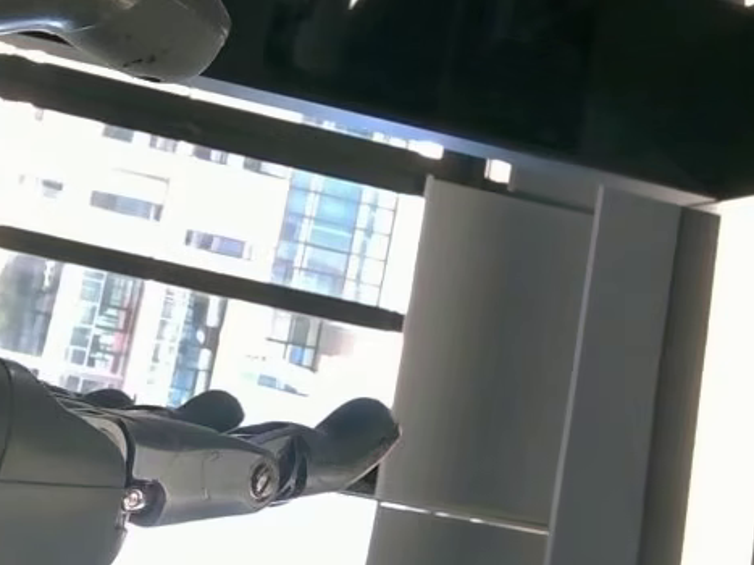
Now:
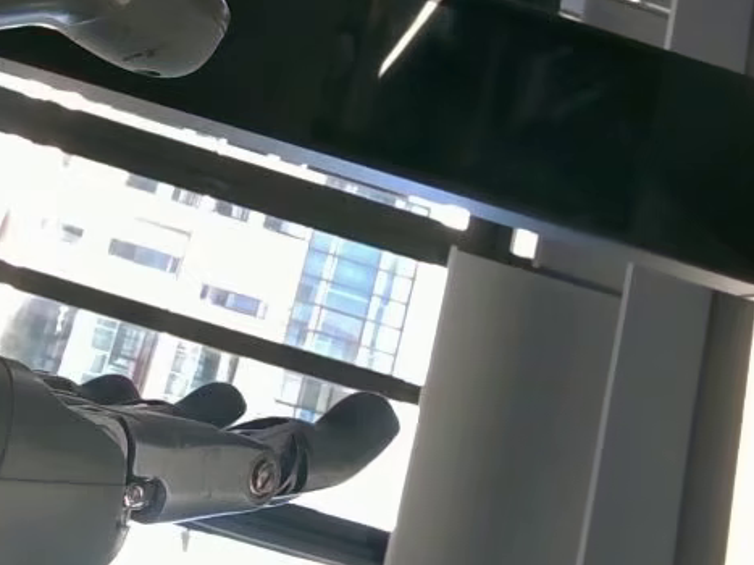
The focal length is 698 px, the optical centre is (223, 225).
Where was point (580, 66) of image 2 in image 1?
out of view
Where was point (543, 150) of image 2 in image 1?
[504, 79]
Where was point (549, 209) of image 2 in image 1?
[517, 138]
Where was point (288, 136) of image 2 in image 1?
[256, 81]
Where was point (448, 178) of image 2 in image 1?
[416, 114]
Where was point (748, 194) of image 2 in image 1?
[699, 109]
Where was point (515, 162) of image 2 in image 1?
[478, 91]
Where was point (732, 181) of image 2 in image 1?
[684, 97]
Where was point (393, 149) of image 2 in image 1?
[359, 86]
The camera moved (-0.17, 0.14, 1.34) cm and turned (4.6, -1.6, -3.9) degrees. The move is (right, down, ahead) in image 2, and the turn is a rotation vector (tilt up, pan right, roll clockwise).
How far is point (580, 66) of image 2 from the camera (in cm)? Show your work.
In image 1: out of view, so can't triangulate
Estimated depth ~ 41.4 cm
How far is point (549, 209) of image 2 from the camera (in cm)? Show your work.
In image 1: (517, 138)
Lens distortion: small
Corrected for the turn = (517, 138) rotated by (-4.6, 1.6, 3.9) degrees = (542, 215)
Parallax in x = 542 - 549 = -7 px, too small to triangulate
Estimated depth ~ 40.1 cm
